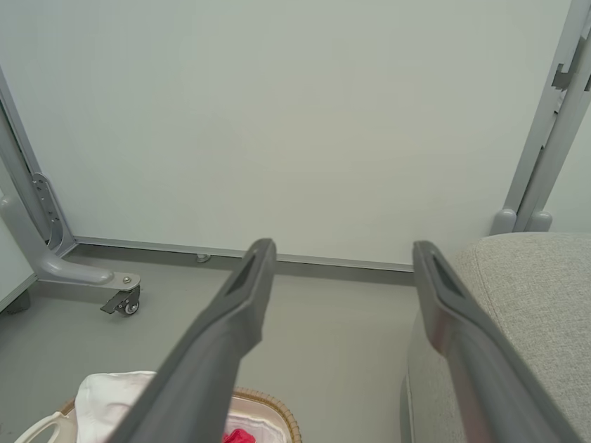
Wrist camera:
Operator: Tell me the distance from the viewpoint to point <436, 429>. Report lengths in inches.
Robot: 12.5 inches
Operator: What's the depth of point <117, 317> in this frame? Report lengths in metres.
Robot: 0.761 metres
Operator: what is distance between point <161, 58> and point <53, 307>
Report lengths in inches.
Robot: 23.0 inches
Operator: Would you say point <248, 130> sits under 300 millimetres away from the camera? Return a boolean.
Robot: false
